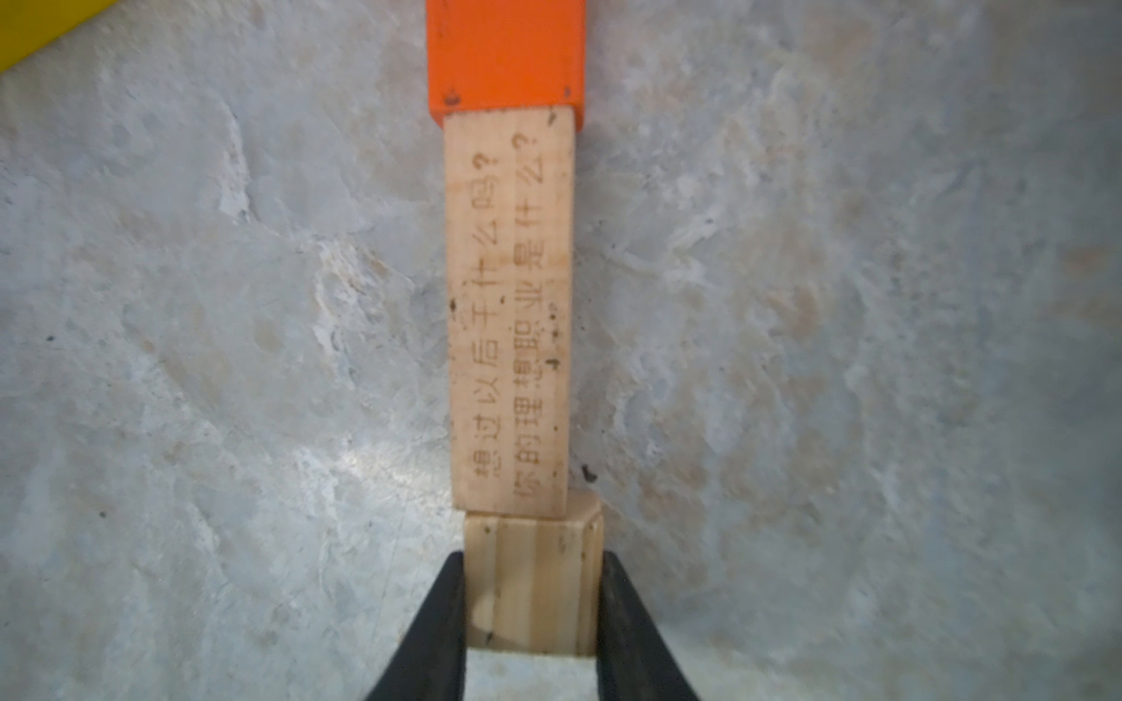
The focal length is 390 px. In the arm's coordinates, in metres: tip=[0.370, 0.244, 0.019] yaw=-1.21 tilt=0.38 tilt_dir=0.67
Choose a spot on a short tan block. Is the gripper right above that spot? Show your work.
Short tan block: at (534, 583)
Going straight down, the gripper lands at: (538, 574)
Gap right in the image ≈ 0.001 m
Gap up in the image ≈ 0.005 m, after correcting for the viewing angle (in raw pixels, the point is below the landing spot)
Image right, in the arm's axes = (cos(yaw), sin(yaw)) = (cos(-1.21), sin(-1.21)) = (0.353, -0.936)
Image up, in the arm's axes = (-sin(yaw), cos(yaw)) = (0.936, 0.353)
Move = gap right * image right + gap up * image up = 0.001 * (0.353, -0.936) + 0.005 * (0.936, 0.353) = (0.005, 0.001) m
Goal = tip + move = (0.370, 0.244) + (0.005, 0.001) = (0.375, 0.245) m
Distance to move = sqrt(0.005^2 + 0.001^2) = 0.005 m
Lined up (within 0.02 m)? 0.005 < 0.02, so yes
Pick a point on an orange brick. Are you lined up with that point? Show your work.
Orange brick: at (504, 55)
Going straight down, the gripper lands at: (538, 574)
Gap right in the image ≈ -0.005 m
Gap up in the image ≈ 0.102 m
Image right, in the arm's axes = (cos(yaw), sin(yaw)) = (cos(-1.21), sin(-1.21)) = (0.353, -0.936)
Image up, in the arm's axes = (-sin(yaw), cos(yaw)) = (0.936, 0.353)
Move = gap right * image right + gap up * image up = -0.005 * (0.353, -0.936) + 0.102 * (0.936, 0.353) = (0.094, 0.041) m
Goal = tip + move = (0.370, 0.244) + (0.094, 0.041) = (0.464, 0.285) m
Distance to move = sqrt(0.094^2 + 0.041^2) = 0.103 m
Lined up (within 0.02 m)? 0.103 >= 0.02, so no
